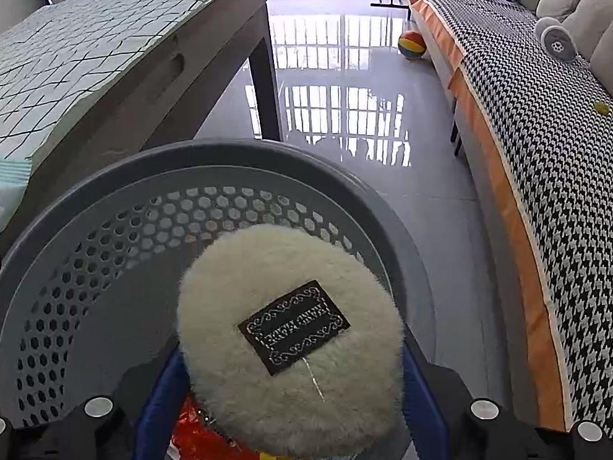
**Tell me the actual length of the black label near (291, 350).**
2.4 centimeters

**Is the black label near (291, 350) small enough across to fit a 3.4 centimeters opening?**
yes

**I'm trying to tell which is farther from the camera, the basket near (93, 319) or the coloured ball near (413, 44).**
the coloured ball

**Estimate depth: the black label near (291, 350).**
8.9 centimeters

